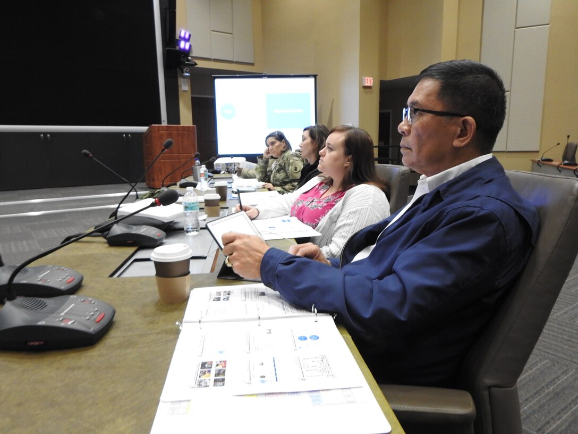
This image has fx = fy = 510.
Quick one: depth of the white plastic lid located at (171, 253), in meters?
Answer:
1.108 m
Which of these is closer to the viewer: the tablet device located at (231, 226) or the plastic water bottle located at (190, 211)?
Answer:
the tablet device
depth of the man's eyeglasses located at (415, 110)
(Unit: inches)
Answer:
48.4 in
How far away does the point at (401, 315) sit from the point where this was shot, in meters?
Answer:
0.995 m
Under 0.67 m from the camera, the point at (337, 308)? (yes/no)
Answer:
no
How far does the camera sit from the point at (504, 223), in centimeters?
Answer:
99.2 cm
